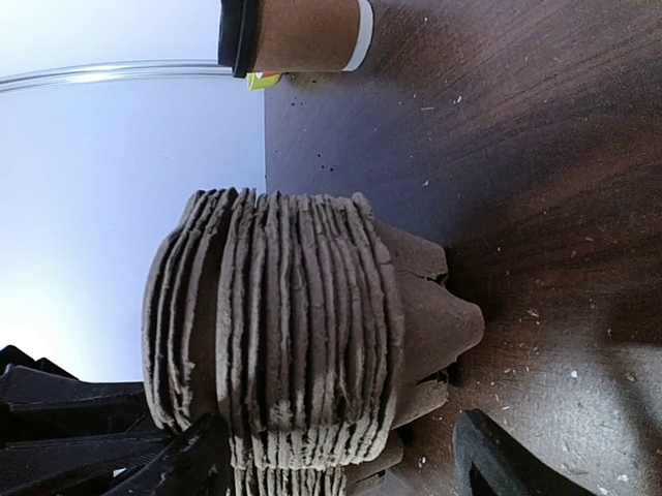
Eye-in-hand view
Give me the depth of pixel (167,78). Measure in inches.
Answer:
26.0 in
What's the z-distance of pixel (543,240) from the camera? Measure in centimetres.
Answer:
11.0 cm
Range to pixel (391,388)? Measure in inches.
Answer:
4.0 in
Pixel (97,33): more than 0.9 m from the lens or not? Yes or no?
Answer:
no
